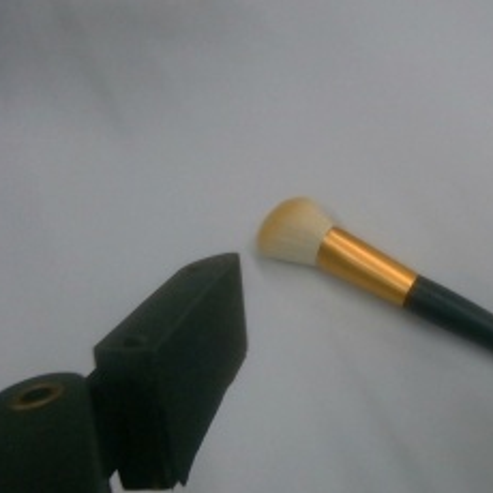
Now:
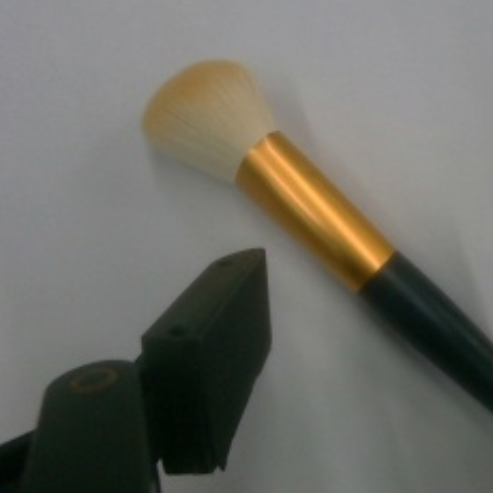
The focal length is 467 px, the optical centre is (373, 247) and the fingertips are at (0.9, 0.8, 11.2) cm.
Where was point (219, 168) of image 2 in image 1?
[307, 252]
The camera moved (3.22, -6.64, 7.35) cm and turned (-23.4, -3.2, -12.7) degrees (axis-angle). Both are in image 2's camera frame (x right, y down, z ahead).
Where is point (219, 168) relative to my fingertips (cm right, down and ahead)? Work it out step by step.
In image 1: (307, 252)
Lens distortion: small
Corrected for the turn = (307, 252) rotated by (23.4, 3.2, 12.7) degrees = (352, 39)
Disparity in x = 352 - 219 = 133 px
Pixels from centre = 352 - 373 = -21 px
Depth = (focal length * move right - pixels from centre * move ahead) / disparity = (467 * 3.22 - (-21) * 7.35) / 133 = (1503.74 - (-154.35)) / 133 = 1658.09 / 133 = 12.5 cm
Right of the camera = (x - centre x) * depth / focal length = (219 - 373) * 12.5 / 467 = -4.1 cm
Down from the camera = (y - centre y) * depth / focal length = (168 - 247) * 12.5 / 467 = -2.1 cm
From the fingertips = (right, down, depth) - fingertips = (-4.1, -2.1, 12.5) - (0.9, 0.8, 11.2) = (-5.0, -2.9, 1.3) cm
Would closing now pinch that exact spot? no
